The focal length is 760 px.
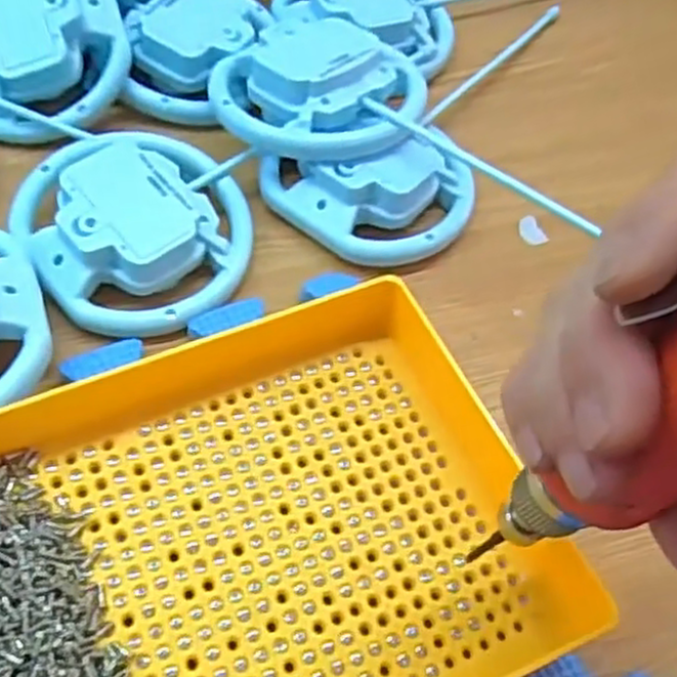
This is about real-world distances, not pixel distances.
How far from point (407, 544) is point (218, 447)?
0.077 m

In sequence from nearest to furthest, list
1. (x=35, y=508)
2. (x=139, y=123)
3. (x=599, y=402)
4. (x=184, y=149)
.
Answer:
(x=599, y=402), (x=35, y=508), (x=184, y=149), (x=139, y=123)

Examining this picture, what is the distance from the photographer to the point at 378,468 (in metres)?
0.282

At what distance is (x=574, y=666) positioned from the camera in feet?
0.858

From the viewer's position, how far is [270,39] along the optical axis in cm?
37.5

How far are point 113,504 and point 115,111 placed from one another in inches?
9.10

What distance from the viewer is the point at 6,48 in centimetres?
36.0

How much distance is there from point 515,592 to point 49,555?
16.0cm

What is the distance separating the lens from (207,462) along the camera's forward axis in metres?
0.274

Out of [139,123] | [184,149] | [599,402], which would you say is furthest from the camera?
[139,123]

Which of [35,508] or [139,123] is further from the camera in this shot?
[139,123]

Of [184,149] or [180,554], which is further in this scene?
[184,149]

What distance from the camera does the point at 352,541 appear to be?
26.5 centimetres

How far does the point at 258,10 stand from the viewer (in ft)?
1.458

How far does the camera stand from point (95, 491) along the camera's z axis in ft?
0.863

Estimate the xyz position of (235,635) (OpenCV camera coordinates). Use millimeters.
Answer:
(-34, 98, 241)

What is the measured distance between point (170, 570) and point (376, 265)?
17.3cm

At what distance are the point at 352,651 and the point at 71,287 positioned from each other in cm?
18.5

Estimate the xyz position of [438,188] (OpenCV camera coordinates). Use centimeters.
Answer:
(4.9, -7.3, 38.1)

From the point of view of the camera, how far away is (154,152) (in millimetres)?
349

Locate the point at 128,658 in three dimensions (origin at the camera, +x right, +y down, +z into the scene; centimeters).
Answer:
(-6.7, 10.2, 23.2)

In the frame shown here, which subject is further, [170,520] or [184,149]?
[184,149]

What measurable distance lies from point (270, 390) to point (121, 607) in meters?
0.098
